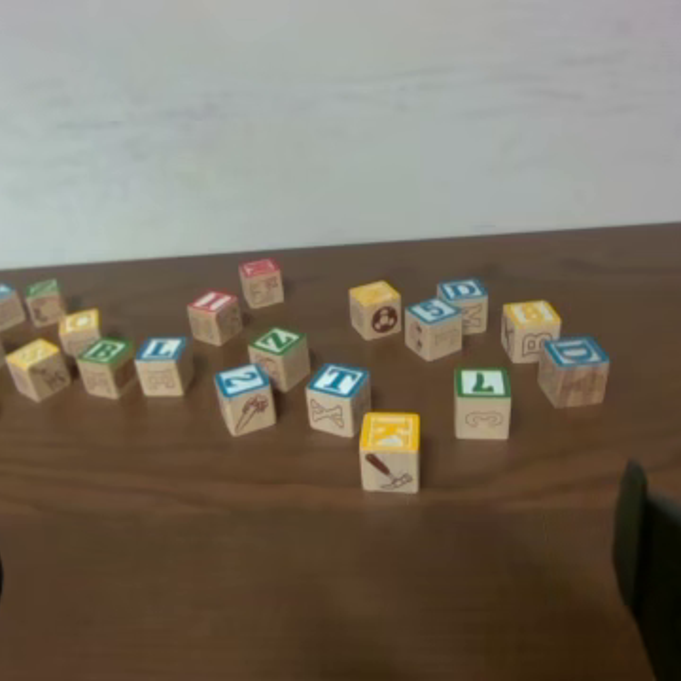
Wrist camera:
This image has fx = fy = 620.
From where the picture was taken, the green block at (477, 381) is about 13.8 inches away.
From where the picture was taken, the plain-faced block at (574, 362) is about 14.0 inches away.
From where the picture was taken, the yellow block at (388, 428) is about 12.7 inches away.
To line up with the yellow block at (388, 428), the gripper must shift right.
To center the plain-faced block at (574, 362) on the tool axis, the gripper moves 6.4 inches to the right and 3.5 inches down.
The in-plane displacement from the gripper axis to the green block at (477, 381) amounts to 4.1 inches to the right and 3.8 inches down.
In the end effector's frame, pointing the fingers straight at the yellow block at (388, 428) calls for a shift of 1.9 inches to the right and 4.2 inches down.
